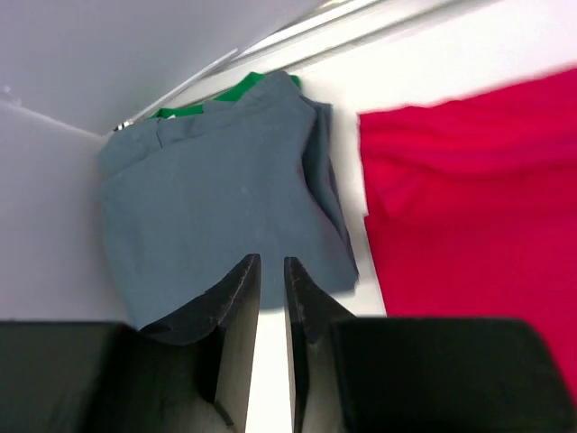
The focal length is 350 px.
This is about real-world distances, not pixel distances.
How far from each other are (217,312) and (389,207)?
0.263 meters

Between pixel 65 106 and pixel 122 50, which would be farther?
pixel 65 106

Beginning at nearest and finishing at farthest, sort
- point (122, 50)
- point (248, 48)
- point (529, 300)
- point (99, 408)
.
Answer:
1. point (99, 408)
2. point (529, 300)
3. point (122, 50)
4. point (248, 48)

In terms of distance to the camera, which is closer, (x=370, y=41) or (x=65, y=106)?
(x=370, y=41)

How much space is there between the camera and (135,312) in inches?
14.80

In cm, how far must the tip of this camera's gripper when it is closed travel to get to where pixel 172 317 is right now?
6.8

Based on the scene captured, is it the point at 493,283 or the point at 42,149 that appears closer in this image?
the point at 493,283

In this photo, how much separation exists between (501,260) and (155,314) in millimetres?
326

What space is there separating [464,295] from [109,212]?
0.376m

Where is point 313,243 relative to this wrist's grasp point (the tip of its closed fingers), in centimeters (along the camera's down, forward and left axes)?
(-0.1, 12.4, -2.7)

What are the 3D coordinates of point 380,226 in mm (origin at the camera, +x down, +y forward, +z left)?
(4, 328, -89)

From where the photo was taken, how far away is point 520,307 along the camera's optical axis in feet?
0.951

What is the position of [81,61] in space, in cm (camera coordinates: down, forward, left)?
(-15.5, 33.6, 19.6)

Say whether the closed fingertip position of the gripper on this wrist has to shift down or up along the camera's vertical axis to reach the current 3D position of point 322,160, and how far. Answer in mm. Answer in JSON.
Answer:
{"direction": "up", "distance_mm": 69}

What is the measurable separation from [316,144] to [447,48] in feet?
0.492

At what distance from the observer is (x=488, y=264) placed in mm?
298

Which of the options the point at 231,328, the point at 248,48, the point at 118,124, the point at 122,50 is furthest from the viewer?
the point at 118,124

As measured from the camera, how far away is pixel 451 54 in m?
0.312

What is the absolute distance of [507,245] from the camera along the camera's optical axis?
293mm

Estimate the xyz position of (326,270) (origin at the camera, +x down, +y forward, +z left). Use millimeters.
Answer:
(37, 273, -32)

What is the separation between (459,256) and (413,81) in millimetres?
164

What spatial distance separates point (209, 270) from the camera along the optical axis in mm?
320

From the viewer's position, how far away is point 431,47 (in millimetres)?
317

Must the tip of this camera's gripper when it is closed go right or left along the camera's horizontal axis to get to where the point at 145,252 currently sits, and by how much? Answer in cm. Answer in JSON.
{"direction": "left", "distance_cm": 13.9}

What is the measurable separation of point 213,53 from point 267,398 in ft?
1.230

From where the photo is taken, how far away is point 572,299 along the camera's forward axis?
278 mm

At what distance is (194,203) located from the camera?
335mm
